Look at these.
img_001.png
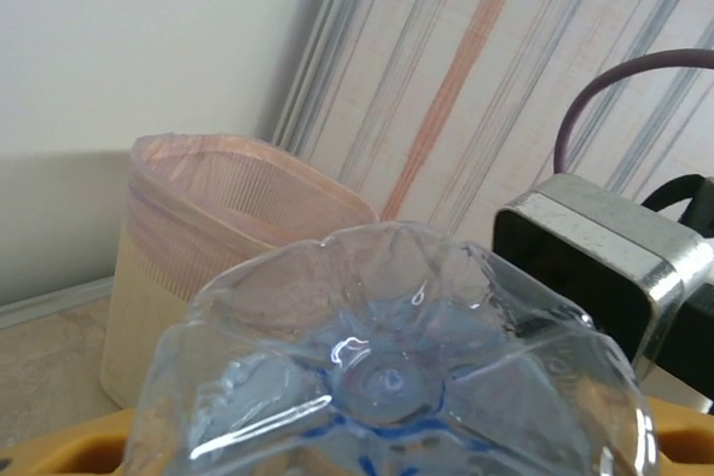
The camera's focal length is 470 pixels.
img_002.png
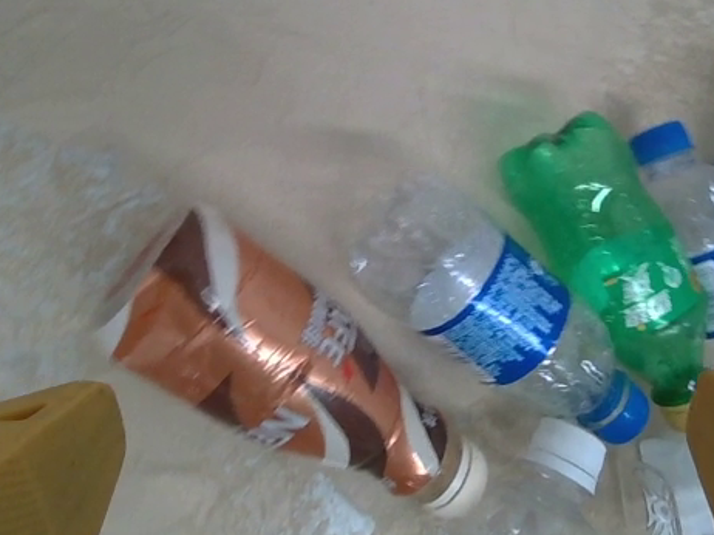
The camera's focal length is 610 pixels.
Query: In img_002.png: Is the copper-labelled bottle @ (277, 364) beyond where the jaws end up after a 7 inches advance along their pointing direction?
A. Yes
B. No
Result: B
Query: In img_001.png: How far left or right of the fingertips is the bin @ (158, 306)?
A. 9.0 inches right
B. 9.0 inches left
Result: B
